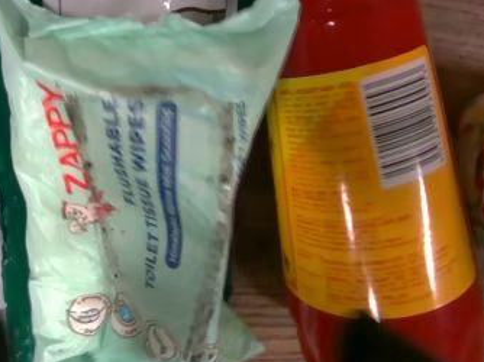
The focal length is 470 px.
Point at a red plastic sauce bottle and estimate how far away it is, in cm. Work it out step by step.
Pixel: (377, 181)
Opposite edges: (274, 173), (447, 136)
Size in the image = √((447 - 274)² + (173 - 136)²) = 177 px
True size ≈ 4.8 cm
Distance from the camera = focal length · true size / size in the image = 470 · 4.8 / 177 = 12.7 cm
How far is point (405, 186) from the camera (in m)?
0.12
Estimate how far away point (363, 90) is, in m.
0.12
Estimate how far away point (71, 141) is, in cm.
11.3
